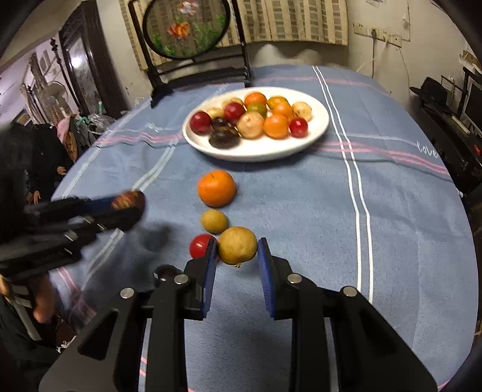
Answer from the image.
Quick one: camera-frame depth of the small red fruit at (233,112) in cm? 30
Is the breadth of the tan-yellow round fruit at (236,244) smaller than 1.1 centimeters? no
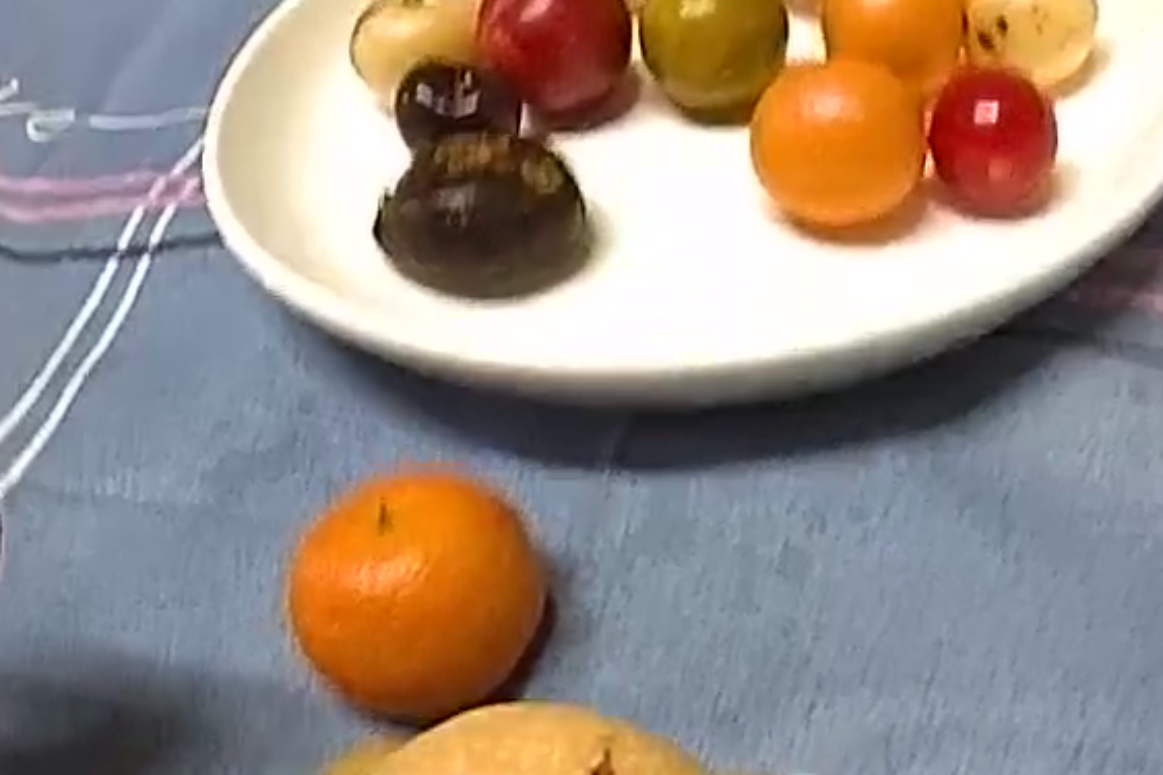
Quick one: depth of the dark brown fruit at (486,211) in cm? 27
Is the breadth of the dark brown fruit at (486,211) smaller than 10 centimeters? yes
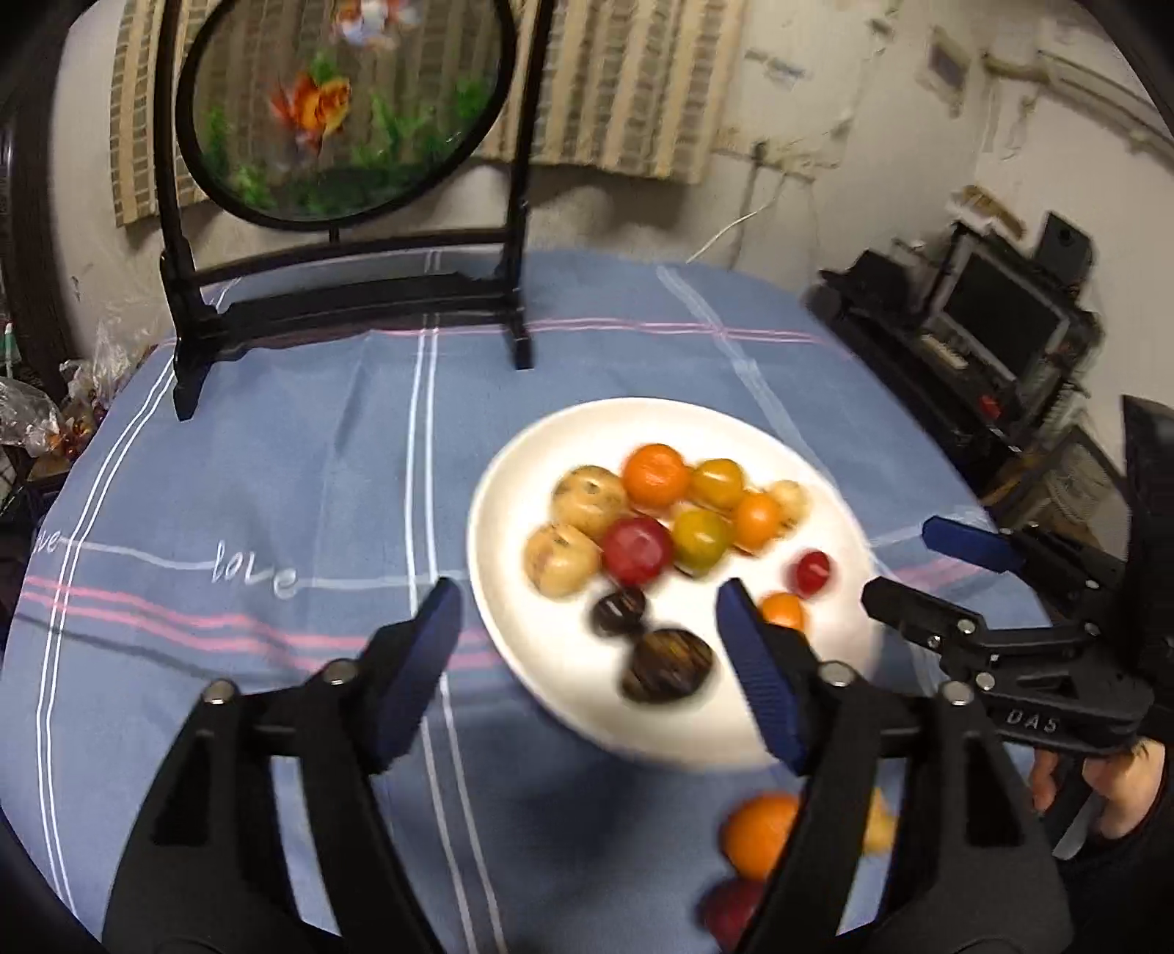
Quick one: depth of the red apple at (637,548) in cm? 23
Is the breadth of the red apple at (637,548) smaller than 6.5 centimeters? yes
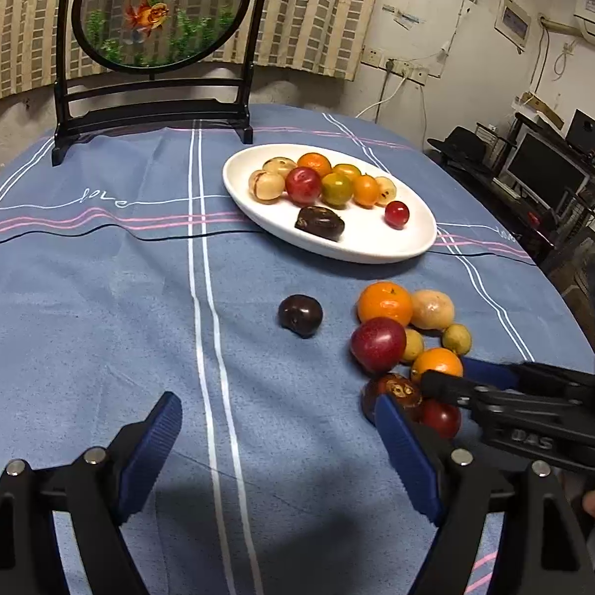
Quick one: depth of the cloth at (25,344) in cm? 17
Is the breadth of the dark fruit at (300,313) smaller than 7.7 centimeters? yes
